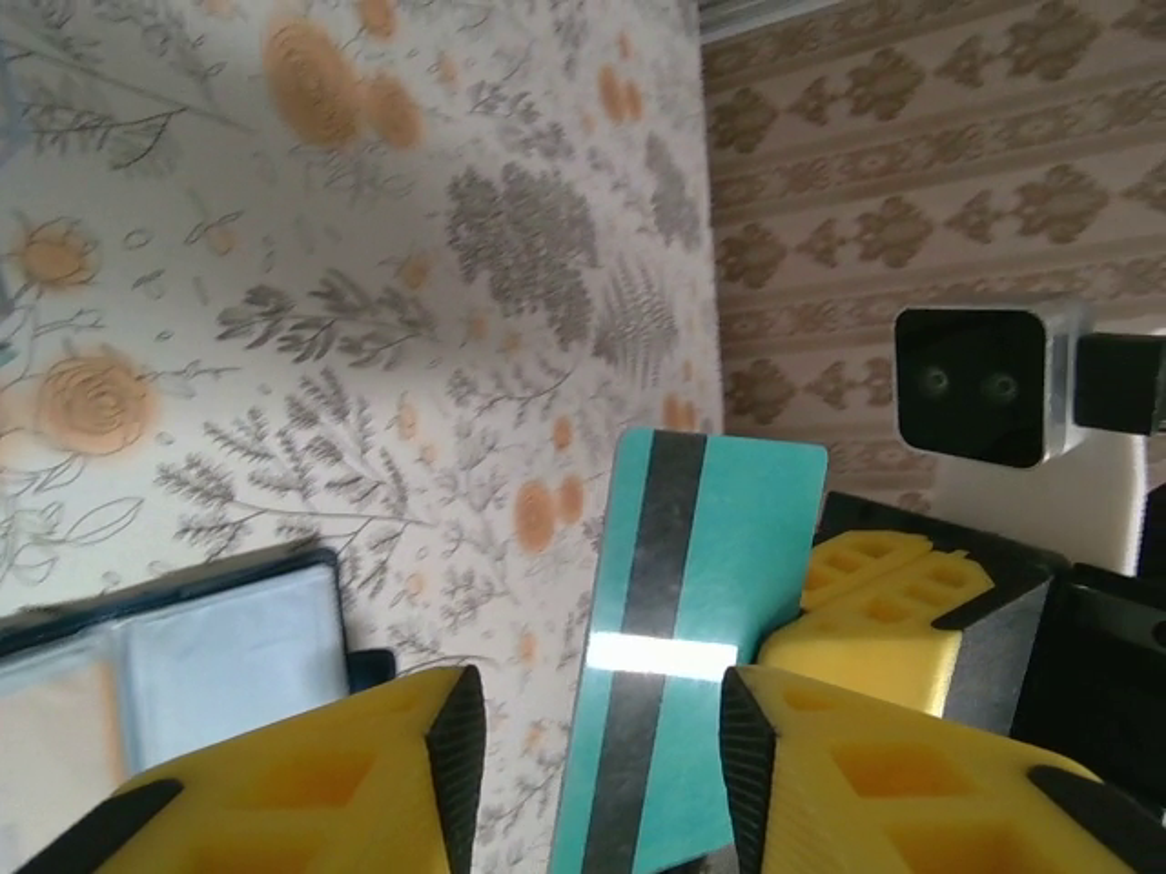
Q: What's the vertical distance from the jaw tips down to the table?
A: The drop is 6.2 inches.
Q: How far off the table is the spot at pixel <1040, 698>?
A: Its height is 8.5 inches.
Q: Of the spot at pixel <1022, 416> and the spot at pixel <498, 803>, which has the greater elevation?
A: It's the spot at pixel <1022, 416>.
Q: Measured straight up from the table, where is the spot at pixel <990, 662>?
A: Its height is 8.1 inches.
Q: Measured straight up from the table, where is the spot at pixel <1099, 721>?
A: It's 9.0 inches up.
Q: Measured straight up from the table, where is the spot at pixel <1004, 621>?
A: Its height is 8.2 inches.
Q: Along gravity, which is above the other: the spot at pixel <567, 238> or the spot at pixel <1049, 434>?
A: The spot at pixel <1049, 434> is higher.
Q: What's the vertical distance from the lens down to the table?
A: It's 7.9 inches up.
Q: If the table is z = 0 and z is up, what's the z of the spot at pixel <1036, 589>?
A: It's 8.5 inches up.
